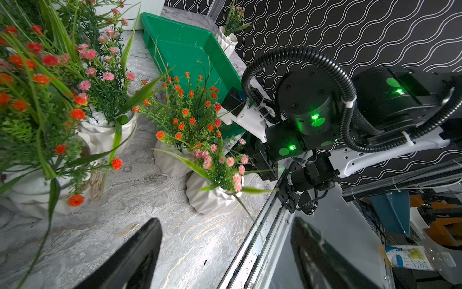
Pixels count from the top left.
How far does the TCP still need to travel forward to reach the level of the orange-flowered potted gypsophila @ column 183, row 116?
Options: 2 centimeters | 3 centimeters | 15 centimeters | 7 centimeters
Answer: 15 centimeters
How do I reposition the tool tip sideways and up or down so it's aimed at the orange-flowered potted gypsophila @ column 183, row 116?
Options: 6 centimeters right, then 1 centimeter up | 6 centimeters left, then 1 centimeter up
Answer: 6 centimeters left, then 1 centimeter up
